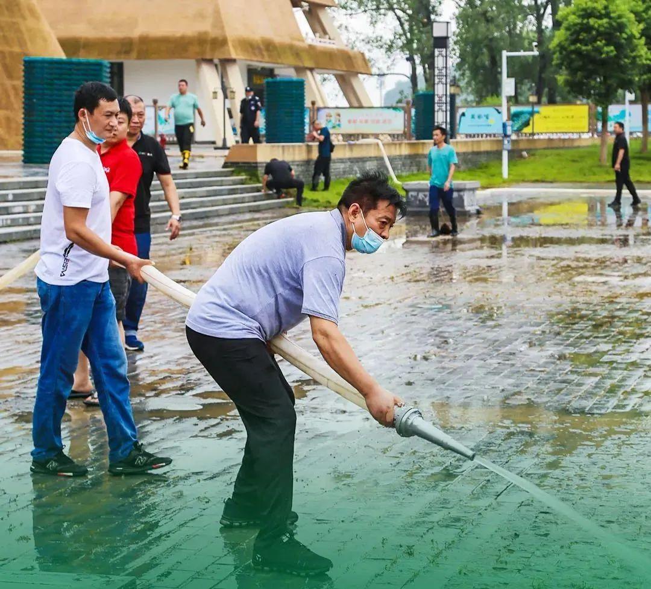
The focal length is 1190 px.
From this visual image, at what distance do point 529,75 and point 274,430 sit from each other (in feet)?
205

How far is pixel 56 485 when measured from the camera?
5.68 m

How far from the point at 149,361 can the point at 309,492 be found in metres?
3.71

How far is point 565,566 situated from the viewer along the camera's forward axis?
454 centimetres

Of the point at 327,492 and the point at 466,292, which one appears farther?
the point at 466,292

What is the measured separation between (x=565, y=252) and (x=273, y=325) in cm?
1231

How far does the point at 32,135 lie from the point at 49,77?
1.20 metres

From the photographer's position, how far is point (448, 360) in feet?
29.3

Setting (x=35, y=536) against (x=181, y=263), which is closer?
(x=35, y=536)

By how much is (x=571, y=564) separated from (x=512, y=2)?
2304 inches

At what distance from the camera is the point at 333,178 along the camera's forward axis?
28.8 m

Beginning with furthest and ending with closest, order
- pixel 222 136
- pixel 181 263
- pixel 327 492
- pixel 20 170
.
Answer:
1. pixel 222 136
2. pixel 20 170
3. pixel 181 263
4. pixel 327 492

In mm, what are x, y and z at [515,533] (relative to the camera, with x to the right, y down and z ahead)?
(785, 991, 4941)

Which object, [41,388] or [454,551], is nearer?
[454,551]

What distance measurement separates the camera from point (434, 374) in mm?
8398

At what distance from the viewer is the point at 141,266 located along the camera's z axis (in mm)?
5930

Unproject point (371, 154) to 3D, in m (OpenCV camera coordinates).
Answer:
(1.19, -3.67, 31.30)

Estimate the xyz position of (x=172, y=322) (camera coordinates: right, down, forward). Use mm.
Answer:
(-1392, 253, 10875)

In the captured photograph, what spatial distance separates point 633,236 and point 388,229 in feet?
48.4

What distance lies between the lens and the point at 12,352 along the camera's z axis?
9297 mm

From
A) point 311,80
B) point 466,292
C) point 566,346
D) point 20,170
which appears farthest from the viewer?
point 311,80

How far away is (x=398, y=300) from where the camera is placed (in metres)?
12.1

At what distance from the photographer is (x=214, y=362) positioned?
15.5ft
